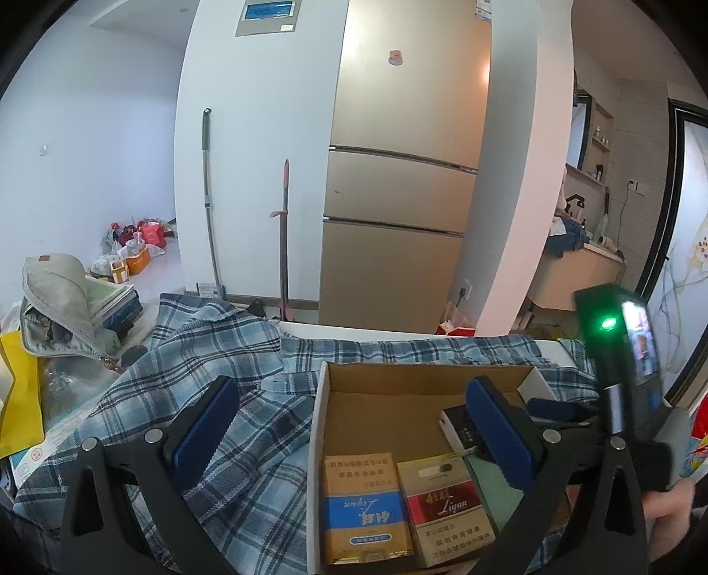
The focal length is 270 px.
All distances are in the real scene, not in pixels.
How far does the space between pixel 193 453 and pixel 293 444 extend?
0.520 ft

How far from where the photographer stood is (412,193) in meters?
0.859

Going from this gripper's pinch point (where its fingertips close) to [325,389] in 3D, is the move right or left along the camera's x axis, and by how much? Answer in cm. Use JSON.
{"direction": "left", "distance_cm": 2.5}

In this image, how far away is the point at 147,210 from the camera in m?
2.265

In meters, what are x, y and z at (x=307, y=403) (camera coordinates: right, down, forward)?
(-0.044, 0.100, 0.242)

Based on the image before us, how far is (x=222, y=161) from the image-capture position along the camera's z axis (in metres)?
1.199

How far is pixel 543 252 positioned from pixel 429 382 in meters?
1.285

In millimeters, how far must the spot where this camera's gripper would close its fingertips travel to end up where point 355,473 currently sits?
98

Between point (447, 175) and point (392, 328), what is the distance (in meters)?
0.655

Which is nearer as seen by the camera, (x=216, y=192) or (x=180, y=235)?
(x=216, y=192)

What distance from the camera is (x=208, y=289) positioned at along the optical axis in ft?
5.184

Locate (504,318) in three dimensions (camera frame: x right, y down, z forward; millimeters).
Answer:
(779, 104, 1254)

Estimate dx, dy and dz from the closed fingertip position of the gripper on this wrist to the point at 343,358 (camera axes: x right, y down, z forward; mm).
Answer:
(-11, 33, 169)

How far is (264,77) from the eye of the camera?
3.216 feet

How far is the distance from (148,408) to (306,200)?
4.375ft

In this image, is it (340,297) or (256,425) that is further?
(340,297)

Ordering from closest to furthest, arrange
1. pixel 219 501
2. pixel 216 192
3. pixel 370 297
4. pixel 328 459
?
1. pixel 219 501
2. pixel 328 459
3. pixel 370 297
4. pixel 216 192

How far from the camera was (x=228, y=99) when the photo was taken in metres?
1.023

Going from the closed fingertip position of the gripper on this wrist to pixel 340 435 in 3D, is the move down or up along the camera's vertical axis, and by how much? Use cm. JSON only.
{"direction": "down", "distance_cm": 8.4}

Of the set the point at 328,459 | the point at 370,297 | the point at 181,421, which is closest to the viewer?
the point at 181,421

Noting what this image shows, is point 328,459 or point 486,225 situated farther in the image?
point 486,225

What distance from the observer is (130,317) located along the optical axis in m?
0.286

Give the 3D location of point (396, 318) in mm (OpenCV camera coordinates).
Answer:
(176, 81, 1117)

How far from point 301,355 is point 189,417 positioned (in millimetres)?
225

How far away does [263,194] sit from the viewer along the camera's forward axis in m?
1.316

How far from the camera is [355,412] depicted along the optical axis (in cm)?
23.8

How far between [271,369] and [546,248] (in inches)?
54.01
